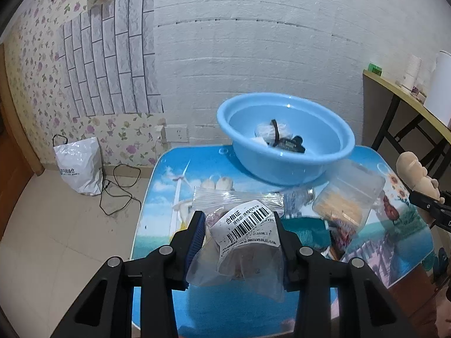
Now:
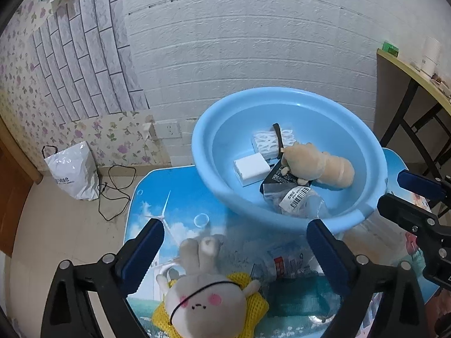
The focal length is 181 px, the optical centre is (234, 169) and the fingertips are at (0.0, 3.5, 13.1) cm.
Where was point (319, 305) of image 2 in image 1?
[313, 238]
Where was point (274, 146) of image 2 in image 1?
[272, 134]
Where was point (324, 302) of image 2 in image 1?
[317, 235]
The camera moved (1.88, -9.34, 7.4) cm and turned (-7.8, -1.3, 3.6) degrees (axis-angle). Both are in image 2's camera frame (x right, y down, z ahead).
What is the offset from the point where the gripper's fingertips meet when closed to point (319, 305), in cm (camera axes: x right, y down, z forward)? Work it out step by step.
In image 1: (313, 238)
Lens distortion: too large to triangulate
Depth by eye ≈ 13.9 cm
Right of the camera ≈ 9.4 cm
Down from the camera ≈ 15.0 cm
Offset = (right, down, depth) - fingertips = (9.4, 15.0, 13.9) - (0.0, 3.5, 13.1) = (9.4, 11.5, 0.8) cm
Would closing now pinch that exact spot? no
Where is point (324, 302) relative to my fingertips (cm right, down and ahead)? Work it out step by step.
In image 1: (317, 235)
Lens distortion: too large to triangulate
Depth by eye ≈ 14.0 cm
Right of the camera ≈ 9.9 cm
Down from the camera ≈ 14.6 cm
Offset = (right, down, depth) - fingertips = (9.9, 14.6, 14.0) - (0.0, 3.5, 13.1) = (9.9, 11.1, 0.9) cm
Would closing now pinch that exact spot? no
